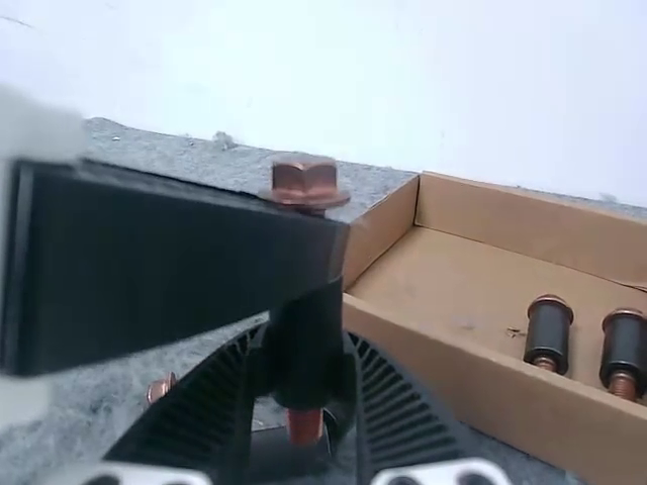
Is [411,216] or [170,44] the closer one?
[411,216]

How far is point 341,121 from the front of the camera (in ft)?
1.501

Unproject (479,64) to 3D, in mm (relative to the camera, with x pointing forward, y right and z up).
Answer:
(376, 120, 147)

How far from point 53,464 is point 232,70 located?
1.387 ft

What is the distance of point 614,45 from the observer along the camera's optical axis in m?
0.330

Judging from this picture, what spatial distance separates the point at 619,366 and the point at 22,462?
23.5cm

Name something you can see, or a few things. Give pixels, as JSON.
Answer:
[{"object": "loose bolt", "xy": [160, 386]}]

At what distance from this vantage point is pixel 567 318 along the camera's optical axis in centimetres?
21.6

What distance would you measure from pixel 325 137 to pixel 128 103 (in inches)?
11.33

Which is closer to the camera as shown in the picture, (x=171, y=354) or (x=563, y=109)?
(x=171, y=354)

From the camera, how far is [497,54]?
0.367 meters

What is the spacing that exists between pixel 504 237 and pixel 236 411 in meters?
0.240

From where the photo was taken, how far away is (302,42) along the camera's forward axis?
44.1cm

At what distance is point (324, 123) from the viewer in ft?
1.534

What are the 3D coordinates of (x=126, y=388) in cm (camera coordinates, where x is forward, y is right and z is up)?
(19.9, -9.0, -6.3)

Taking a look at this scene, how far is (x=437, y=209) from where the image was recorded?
0.306 metres

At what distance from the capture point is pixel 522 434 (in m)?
0.167

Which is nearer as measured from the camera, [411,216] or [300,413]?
[300,413]
